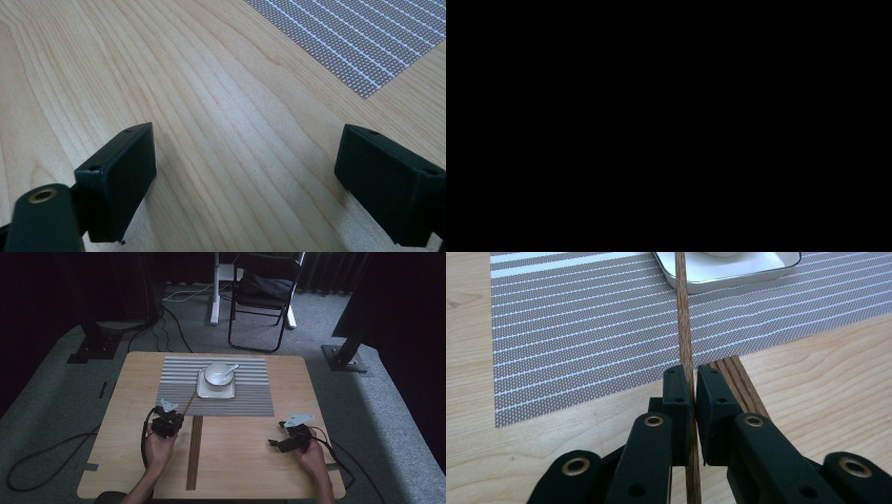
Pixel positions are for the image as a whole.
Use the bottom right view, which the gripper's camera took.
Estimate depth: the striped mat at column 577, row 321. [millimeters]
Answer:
It's about 197mm away.
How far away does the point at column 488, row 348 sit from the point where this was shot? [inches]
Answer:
It's about 7.1in away.
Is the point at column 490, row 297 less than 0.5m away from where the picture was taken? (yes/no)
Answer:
yes
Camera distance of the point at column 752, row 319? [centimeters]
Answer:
21.3cm or so.
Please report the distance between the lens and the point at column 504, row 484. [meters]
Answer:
0.136m from the camera.
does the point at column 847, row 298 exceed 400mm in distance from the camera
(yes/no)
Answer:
no
